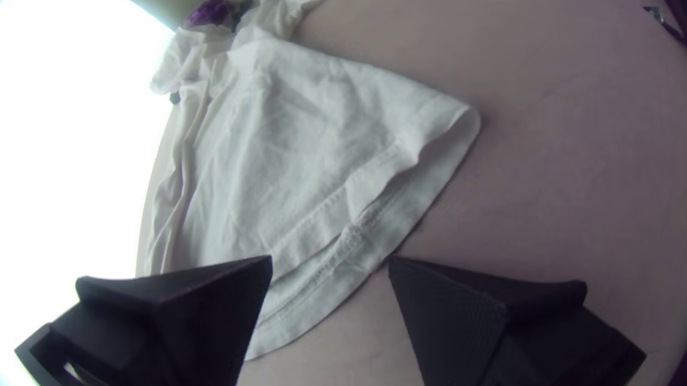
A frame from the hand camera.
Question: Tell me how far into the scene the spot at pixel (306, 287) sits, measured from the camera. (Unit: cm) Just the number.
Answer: 12.0

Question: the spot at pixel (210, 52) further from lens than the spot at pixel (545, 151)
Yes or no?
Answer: yes

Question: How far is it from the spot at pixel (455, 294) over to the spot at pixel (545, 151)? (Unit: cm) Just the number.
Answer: 7.8

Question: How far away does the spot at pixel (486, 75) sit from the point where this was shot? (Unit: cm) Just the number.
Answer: 11.3

